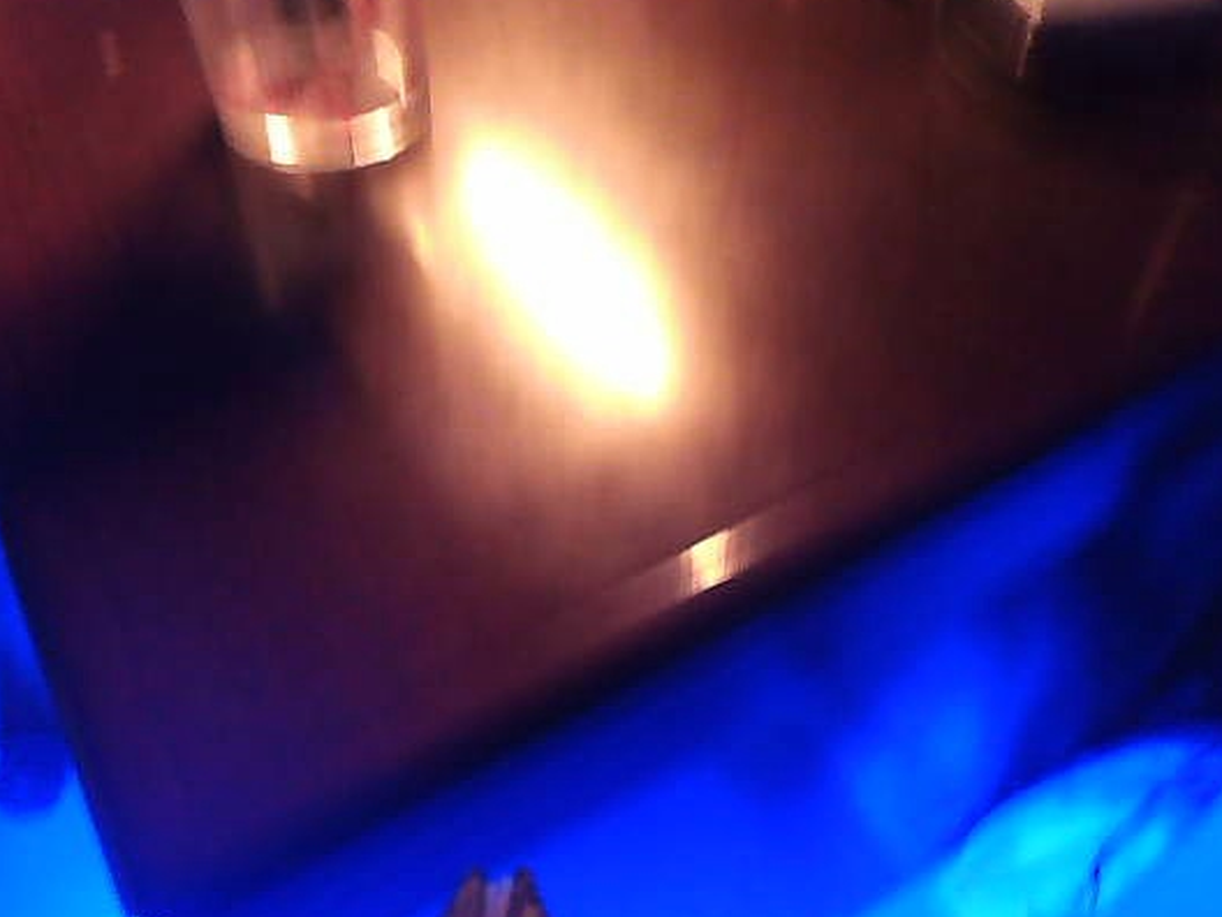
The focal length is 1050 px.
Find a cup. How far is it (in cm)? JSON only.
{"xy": [295, 47], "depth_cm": 32.6}
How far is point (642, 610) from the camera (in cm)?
22.6
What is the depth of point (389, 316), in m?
0.30
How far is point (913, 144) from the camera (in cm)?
36.5
